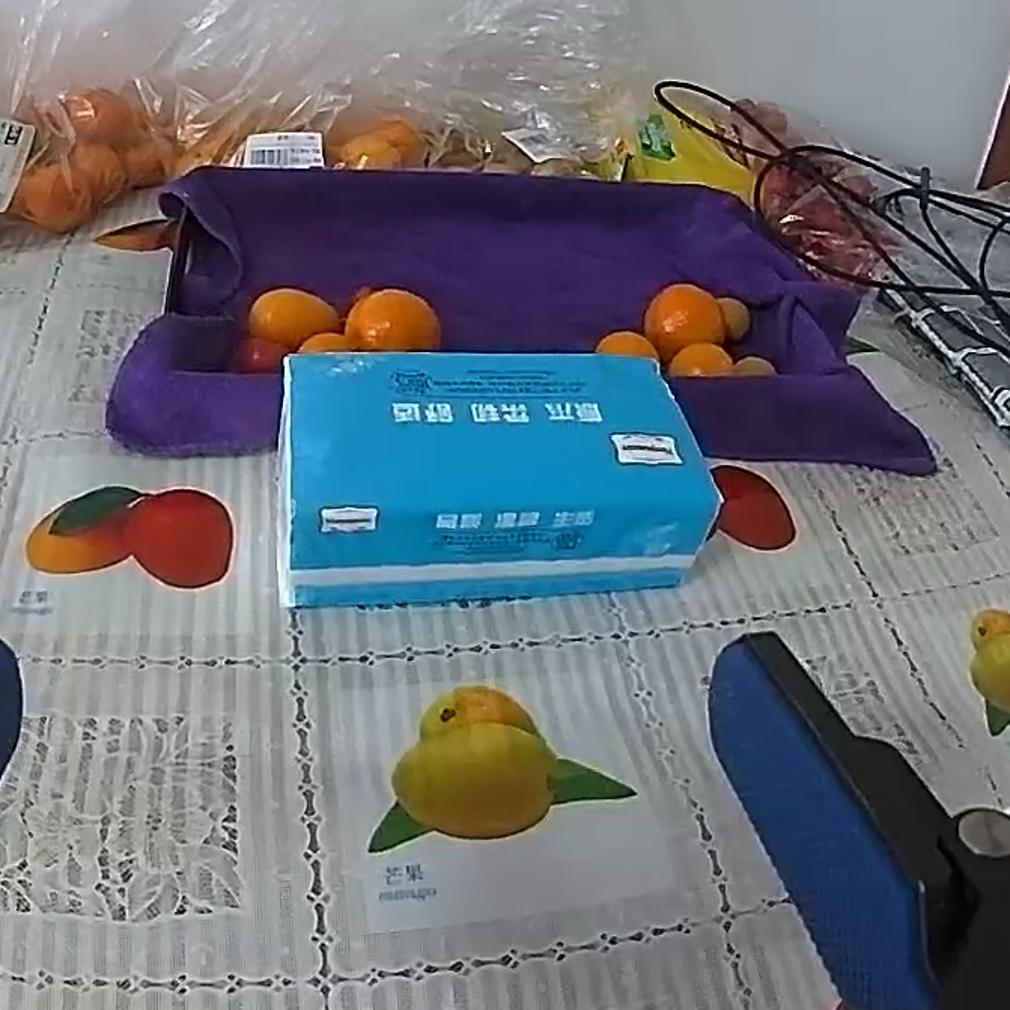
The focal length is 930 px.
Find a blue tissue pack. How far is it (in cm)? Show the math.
Pixel: (435, 480)
Opposite edges: (279, 480), (710, 475)
Size in the image = √((710 - 279)² + (480 - 475)²) = 431 px
Real size ≈ 15.6 cm
Depth = focal length · real size / size in the image = 930 · 15.6 / 431 = 33.7 cm
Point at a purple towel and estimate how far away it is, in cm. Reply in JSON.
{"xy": [518, 262], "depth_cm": 54.0}
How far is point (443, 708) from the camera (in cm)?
30.7
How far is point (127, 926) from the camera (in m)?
0.233
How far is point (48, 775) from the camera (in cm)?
27.0
